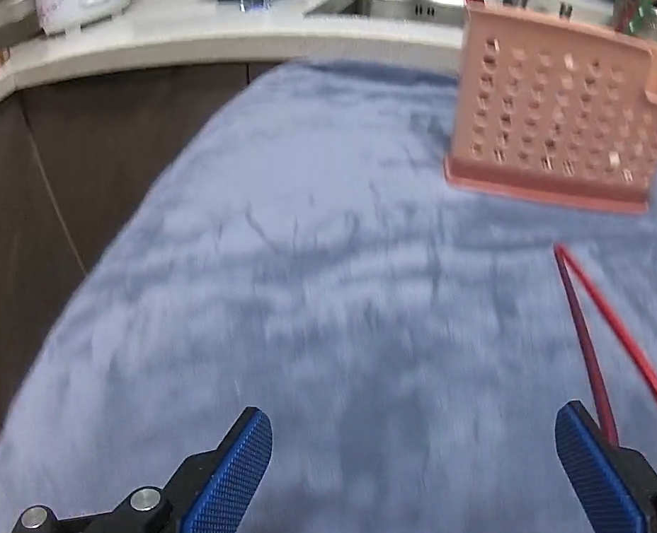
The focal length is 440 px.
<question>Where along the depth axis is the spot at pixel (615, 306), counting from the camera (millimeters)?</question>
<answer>229 mm.</answer>
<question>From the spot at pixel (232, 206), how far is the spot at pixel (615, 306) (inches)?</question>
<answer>10.7 in.</answer>
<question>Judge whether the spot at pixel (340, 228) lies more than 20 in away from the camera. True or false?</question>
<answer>False.</answer>
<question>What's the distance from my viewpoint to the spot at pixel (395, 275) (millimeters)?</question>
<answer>254 mm.</answer>
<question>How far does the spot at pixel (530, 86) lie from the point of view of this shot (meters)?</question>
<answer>0.264 m.</answer>
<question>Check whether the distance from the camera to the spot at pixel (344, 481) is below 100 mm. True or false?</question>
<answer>False.</answer>
